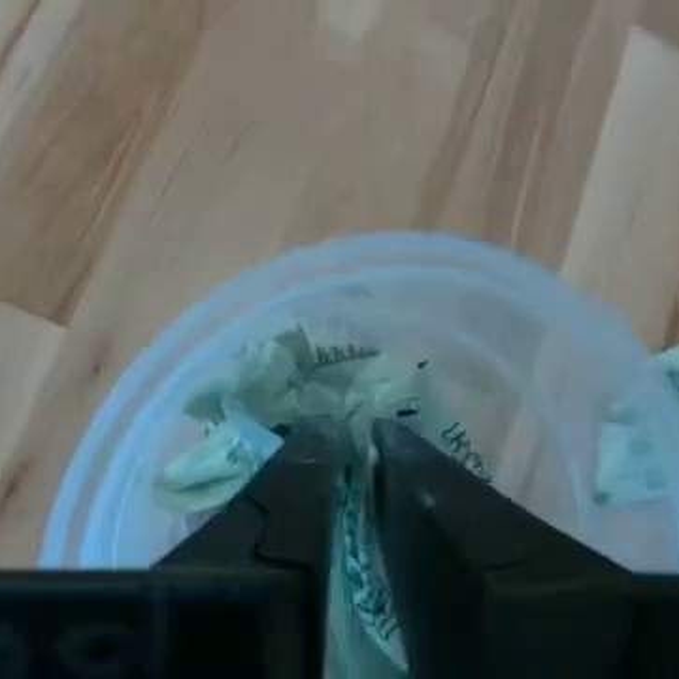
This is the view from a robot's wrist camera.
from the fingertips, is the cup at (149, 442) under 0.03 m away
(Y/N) N.
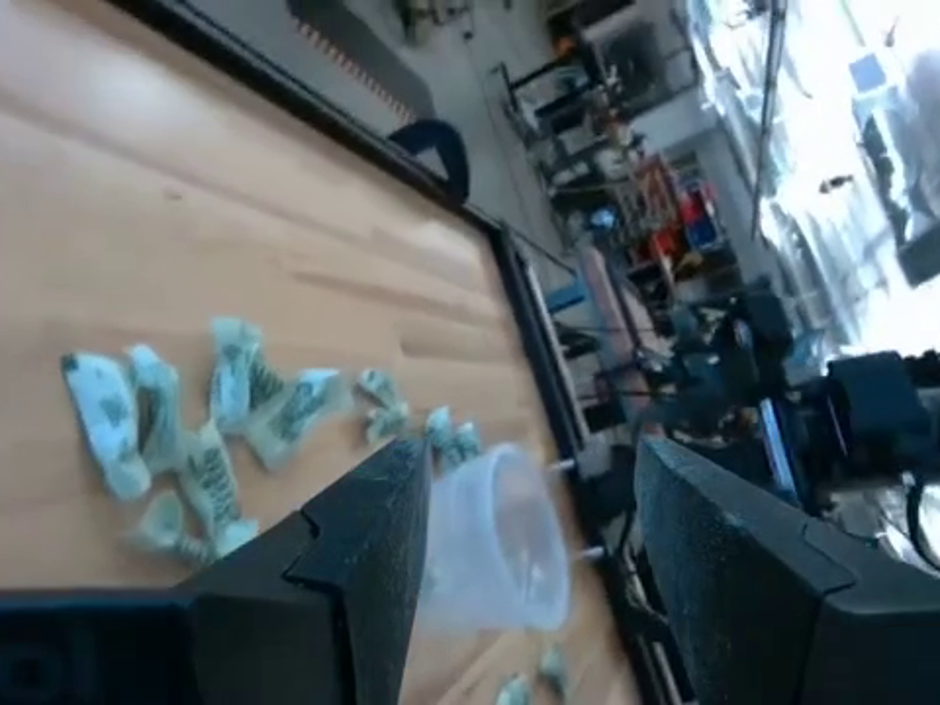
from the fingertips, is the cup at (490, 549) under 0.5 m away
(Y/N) Y.
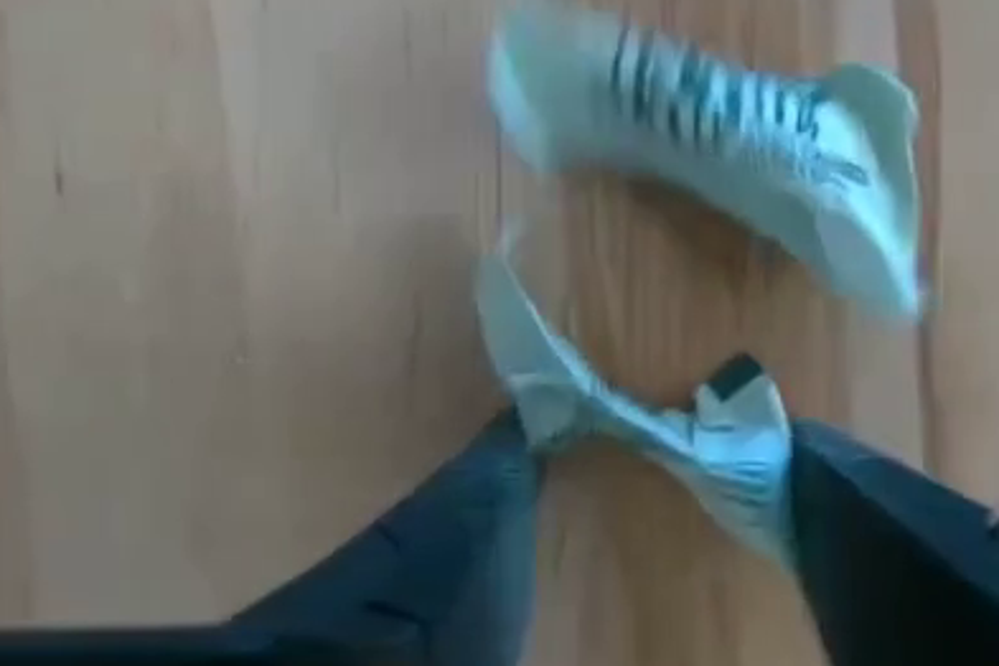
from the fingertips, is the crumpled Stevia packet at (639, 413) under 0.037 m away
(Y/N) Y.
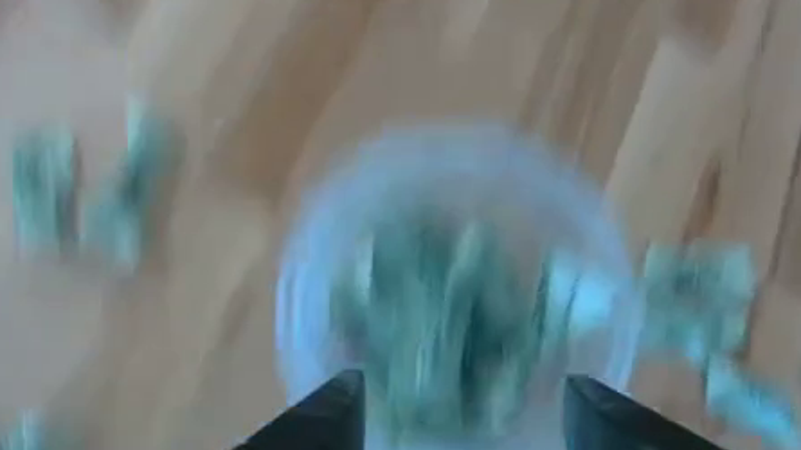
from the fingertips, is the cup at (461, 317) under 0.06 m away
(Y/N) N.
